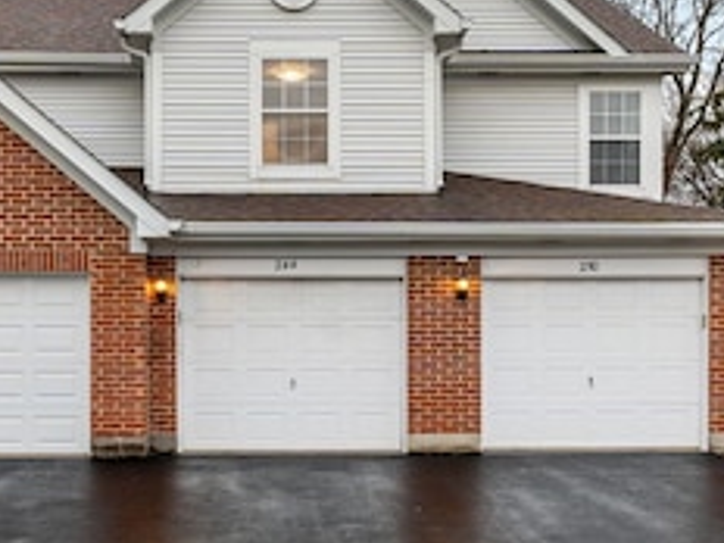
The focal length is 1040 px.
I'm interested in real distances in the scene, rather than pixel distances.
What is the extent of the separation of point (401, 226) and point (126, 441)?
4.47 m

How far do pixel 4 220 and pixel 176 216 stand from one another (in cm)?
218

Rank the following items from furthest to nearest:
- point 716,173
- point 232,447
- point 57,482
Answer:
point 716,173
point 232,447
point 57,482

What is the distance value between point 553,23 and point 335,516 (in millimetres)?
9732

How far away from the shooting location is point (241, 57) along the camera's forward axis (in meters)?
15.0

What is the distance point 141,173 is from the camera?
52.0ft

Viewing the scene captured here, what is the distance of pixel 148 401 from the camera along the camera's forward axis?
13.6 m

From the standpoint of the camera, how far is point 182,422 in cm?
1400

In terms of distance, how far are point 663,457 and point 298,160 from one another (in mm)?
6402

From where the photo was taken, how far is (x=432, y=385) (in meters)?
14.3

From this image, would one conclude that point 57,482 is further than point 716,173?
No

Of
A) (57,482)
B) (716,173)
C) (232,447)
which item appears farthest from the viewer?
(716,173)

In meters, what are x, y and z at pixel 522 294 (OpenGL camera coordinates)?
(2.15, -0.28, -14.46)

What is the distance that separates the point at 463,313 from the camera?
1427 centimetres

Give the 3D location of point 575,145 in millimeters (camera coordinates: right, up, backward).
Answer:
(3410, 2077, -16961)

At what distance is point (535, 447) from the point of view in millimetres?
14549

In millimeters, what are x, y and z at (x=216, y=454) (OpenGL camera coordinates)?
(-1936, -2358, -13908)

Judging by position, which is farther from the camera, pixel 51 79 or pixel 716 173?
pixel 716 173

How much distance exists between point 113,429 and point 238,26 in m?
5.96

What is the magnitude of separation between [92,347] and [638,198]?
8821 millimetres

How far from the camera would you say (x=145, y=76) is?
15.5 metres

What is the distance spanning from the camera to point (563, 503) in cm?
1125
